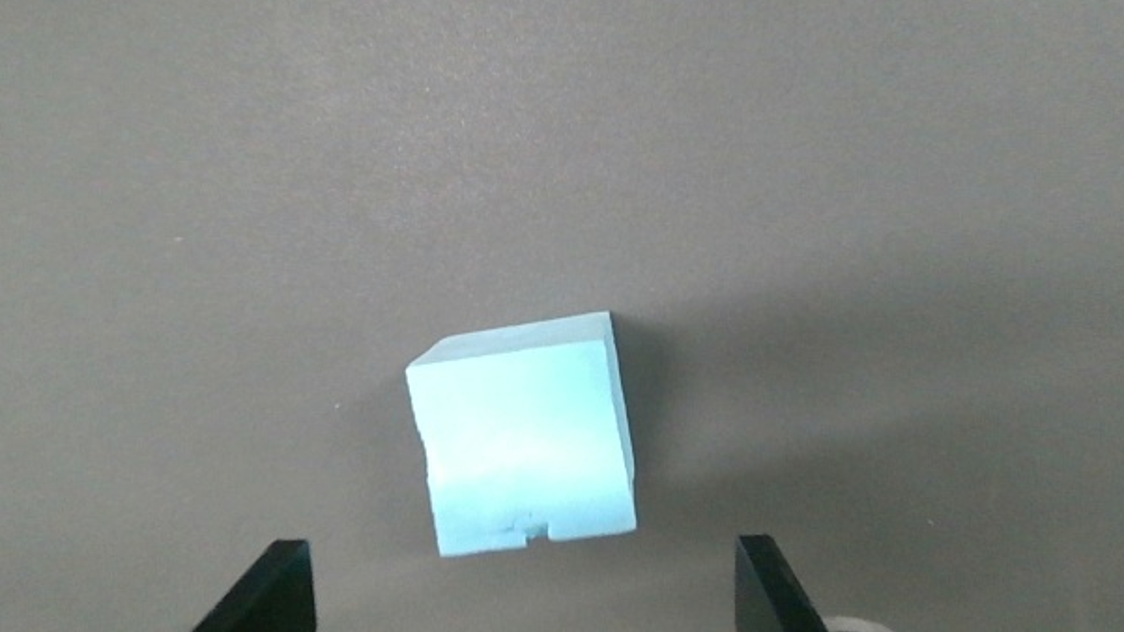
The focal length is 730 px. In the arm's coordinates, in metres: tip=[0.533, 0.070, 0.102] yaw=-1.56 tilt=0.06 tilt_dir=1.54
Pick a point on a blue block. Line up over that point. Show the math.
Blue block: at (518, 406)
Where the gripper would land: (548, 507)
Error right in the image ≈ -0.008 m
Error up in the image ≈ 0.030 m
Image right, in the arm's axes = (cos(yaw), sin(yaw)) = (cos(-1.56), sin(-1.56)) = (0.011, -1.000)
Image up, in the arm's axes = (-sin(yaw), cos(yaw)) = (1.000, 0.011)
Move = error right × image right + error up × image up = -0.008 × (0.011, -1.000) + 0.030 × (1.000, 0.011) = (0.030, 0.008) m
New position = tip + move = (0.533, 0.070) + (0.030, 0.008) = (0.563, 0.078) m
Length of the move = √(0.030² + 0.008²) = 0.031 m
Lined up to begin with (within 0.02 m)? 0.031 ≥ 0.02, so no
